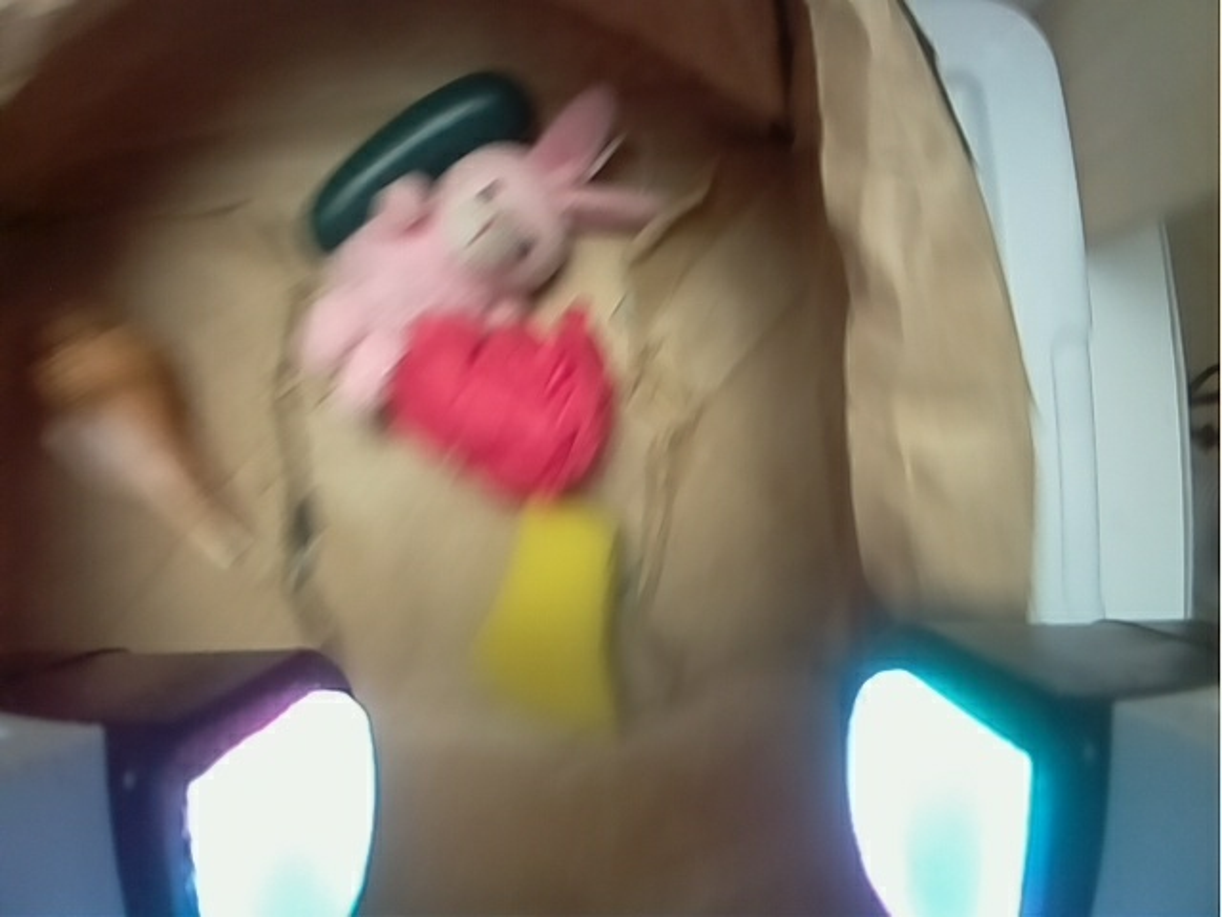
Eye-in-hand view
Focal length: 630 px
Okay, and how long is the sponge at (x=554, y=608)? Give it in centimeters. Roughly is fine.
6 cm.
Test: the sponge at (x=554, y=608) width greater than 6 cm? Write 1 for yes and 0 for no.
0
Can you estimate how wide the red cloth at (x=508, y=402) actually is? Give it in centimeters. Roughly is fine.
5 cm.
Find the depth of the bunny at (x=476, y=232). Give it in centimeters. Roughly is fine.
16 cm.
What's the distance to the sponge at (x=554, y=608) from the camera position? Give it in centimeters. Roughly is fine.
16 cm.
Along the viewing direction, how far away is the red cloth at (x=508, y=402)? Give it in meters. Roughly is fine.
0.15 m.
